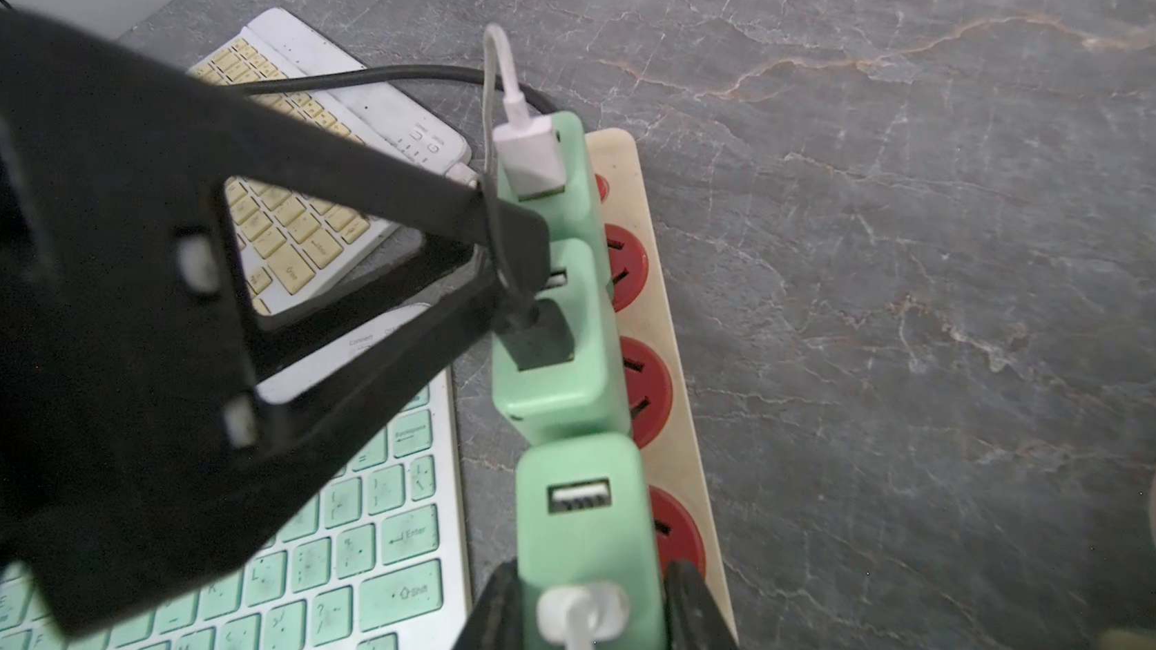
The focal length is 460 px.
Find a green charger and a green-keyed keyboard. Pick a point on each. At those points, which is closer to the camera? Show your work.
Green charger: pixel (581, 489), depth ≈ 9.0 cm
Green-keyed keyboard: pixel (310, 644), depth ≈ 15.4 cm
Comparison: 9.0 < 15.4
Closer to the camera: green charger
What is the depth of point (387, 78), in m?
0.293
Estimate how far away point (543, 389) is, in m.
0.096
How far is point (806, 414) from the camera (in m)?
0.162
